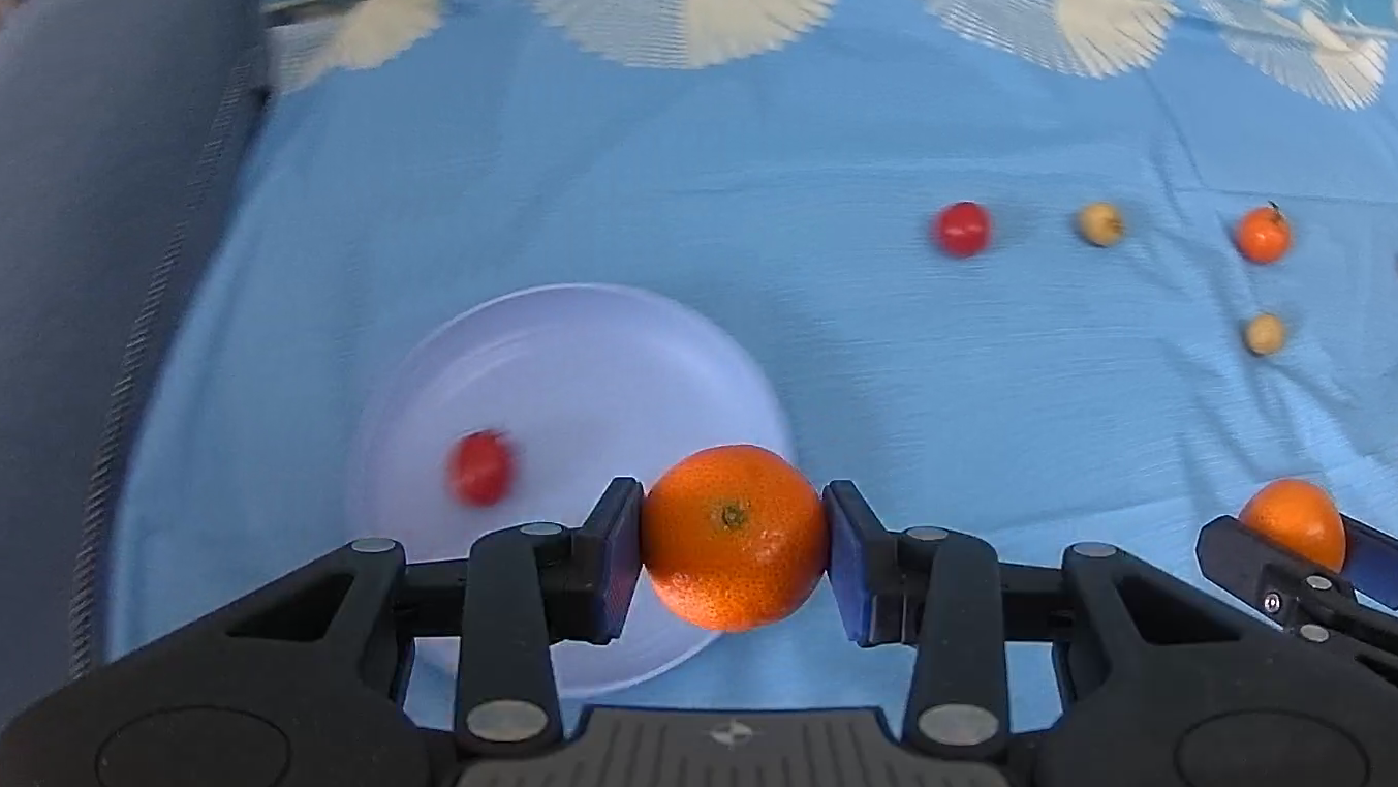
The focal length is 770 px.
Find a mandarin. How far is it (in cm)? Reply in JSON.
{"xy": [735, 537], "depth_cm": 12.7}
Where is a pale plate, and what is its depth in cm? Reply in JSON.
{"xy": [575, 366], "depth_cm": 36.6}
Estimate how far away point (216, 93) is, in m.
0.425
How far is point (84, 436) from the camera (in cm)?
27.6
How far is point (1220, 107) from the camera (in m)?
0.505
